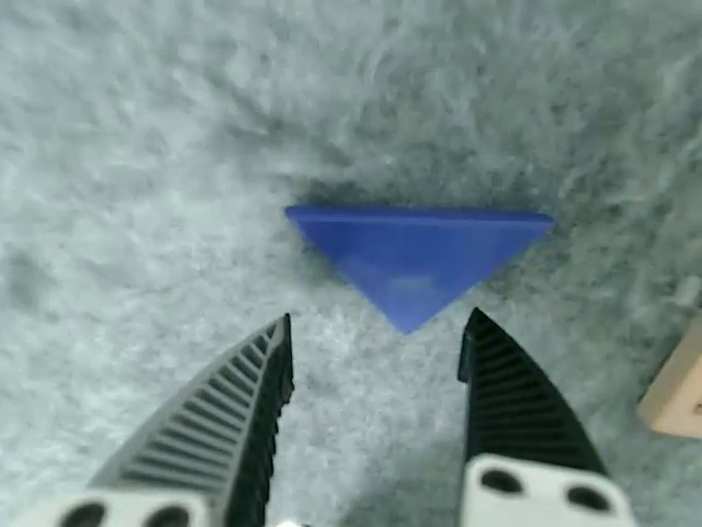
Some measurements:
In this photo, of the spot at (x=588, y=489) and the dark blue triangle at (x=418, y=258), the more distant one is the dark blue triangle at (x=418, y=258).
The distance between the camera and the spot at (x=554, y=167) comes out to 5.0 inches.
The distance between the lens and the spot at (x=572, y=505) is 2.8 inches.
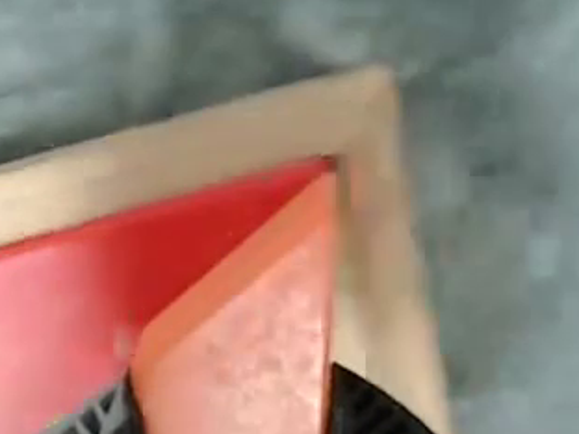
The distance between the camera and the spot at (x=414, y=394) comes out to 5.6 inches.
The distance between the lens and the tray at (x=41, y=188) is 5.0 inches.
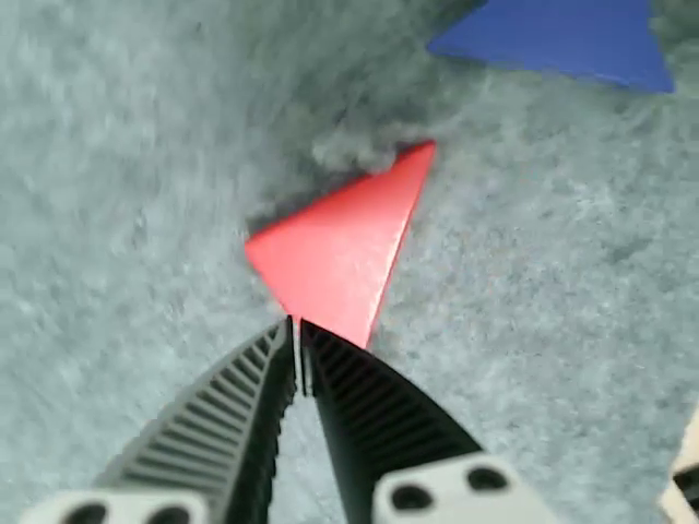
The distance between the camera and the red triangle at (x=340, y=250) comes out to 6.4 inches.
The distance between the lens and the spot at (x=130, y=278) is 7.0 inches.
